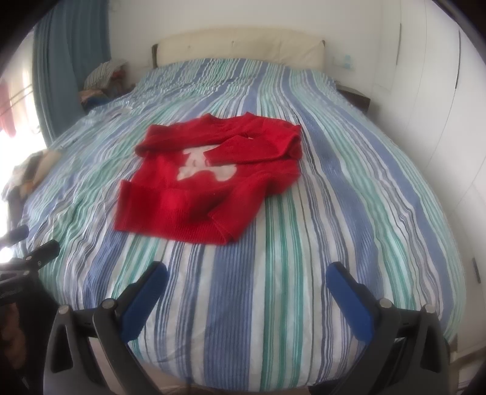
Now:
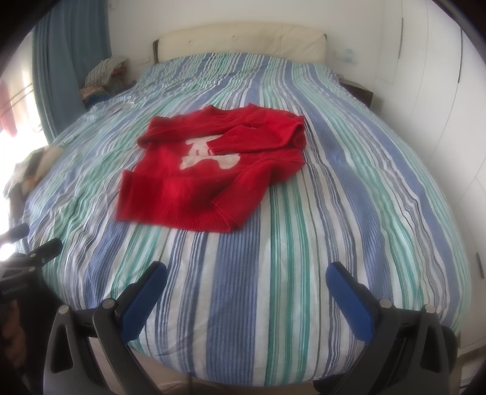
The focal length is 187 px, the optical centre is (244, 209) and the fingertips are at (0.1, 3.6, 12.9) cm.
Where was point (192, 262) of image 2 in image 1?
[189, 274]
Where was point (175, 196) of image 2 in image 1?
[172, 207]
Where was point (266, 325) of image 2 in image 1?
[261, 335]
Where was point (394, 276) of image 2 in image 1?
[386, 286]
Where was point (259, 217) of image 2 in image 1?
[254, 230]
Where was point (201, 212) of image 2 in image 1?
[198, 225]
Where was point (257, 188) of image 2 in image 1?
[253, 202]
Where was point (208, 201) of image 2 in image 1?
[205, 214]
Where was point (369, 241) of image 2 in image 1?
[362, 252]
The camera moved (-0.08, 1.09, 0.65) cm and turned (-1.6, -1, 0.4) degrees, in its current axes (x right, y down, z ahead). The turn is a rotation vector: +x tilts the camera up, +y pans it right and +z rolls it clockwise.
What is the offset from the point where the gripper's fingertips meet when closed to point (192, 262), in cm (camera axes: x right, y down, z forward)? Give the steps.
Match in image 1: (189, 274)
Lens distortion: small
Without the rotation = (189, 274) rotated by (1.6, 1, -0.4) degrees = (193, 268)
Parallax in y = 268 - 262 = 6 px, too small to triangulate
Depth by eye ≈ 21.0 cm
Right of the camera ≈ -6.3 cm
Down from the camera ≈ 6.3 cm
From the fingertips = (right, down, depth) - fingertips = (-6.3, 6.3, 21.0) - (0.1, 3.6, 12.9) = (-6.4, 2.7, 8.1) cm
Between the fingers? no
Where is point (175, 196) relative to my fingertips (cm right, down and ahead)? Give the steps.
Match in image 1: (172, 207)
Lens distortion: small
Without the rotation = (172, 207) rotated by (1.6, 1, -0.4) degrees = (176, 202)
Parallax in y = 202 - 196 = 6 px, too small to triangulate
Depth by eye ≈ 25.7 cm
Right of the camera ≈ -10.1 cm
Down from the camera ≈ -1.9 cm
From the fingertips = (right, down, depth) - fingertips = (-10.1, -1.9, 25.7) - (0.1, 3.6, 12.9) = (-10.2, -5.5, 12.8) cm
Between the fingers? no
